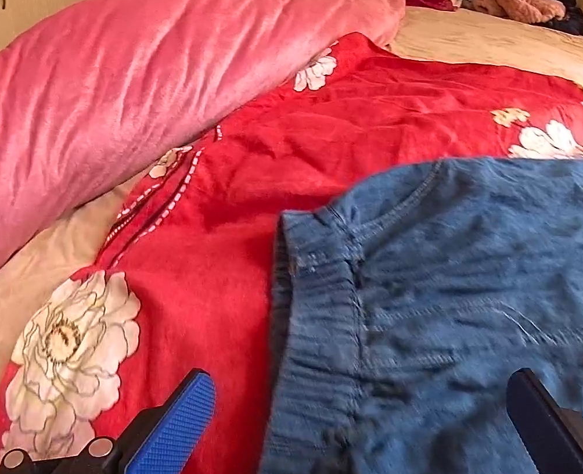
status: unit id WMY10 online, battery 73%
How far off is the red floral quilt at [220, 277] from whoever took this picture?
Answer: 0.223 metres
I want to know how far the long pink blanket at [86, 103] is from the camera.
Answer: 0.285 metres
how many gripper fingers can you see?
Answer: two
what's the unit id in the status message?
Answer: the unit id is WMY10.
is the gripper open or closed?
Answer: it's open, with the two fingers well apart.
The denim pants at [562, 347]: more than 0.3 metres from the lens or not? (yes/no)
Answer: No
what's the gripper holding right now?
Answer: nothing
